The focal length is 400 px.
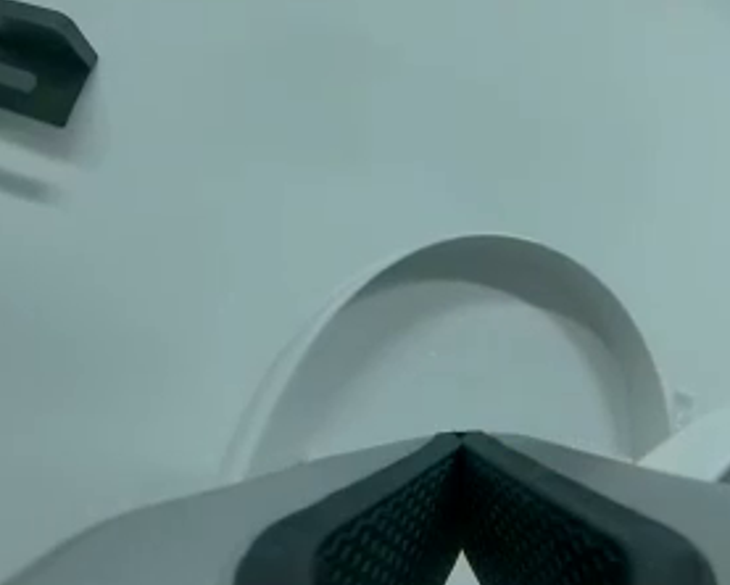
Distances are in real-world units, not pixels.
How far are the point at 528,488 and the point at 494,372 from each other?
0.671 ft

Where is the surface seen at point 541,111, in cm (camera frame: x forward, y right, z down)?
(53.5, 26.8, -28.1)

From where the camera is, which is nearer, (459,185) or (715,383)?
(459,185)

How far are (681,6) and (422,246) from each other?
3.463 ft

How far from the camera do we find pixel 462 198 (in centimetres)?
51.0

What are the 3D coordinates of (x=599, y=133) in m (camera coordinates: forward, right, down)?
(0.559, 0.390, -0.268)

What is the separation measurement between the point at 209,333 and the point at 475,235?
1.082 ft

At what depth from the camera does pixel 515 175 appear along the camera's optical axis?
1.727 feet

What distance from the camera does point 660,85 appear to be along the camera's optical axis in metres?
0.60

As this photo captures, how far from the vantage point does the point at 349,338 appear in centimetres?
23.7

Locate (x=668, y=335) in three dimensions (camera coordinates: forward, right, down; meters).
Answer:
(0.594, 0.540, 0.095)

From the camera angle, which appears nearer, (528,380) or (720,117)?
(528,380)

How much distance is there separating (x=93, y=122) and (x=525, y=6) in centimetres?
66.1

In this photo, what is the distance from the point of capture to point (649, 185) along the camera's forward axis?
58.5 cm

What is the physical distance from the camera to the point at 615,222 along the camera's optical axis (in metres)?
0.56

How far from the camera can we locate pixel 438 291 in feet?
0.87

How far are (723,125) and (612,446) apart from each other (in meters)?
0.89

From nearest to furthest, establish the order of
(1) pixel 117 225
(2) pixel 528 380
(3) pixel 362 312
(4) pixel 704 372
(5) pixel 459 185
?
(3) pixel 362 312 → (2) pixel 528 380 → (1) pixel 117 225 → (5) pixel 459 185 → (4) pixel 704 372

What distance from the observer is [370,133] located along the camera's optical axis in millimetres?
484

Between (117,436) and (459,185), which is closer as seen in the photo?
(117,436)

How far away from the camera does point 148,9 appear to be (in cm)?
42.2

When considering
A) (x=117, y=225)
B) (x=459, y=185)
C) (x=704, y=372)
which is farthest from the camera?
(x=704, y=372)

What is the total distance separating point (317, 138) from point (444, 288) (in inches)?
11.80
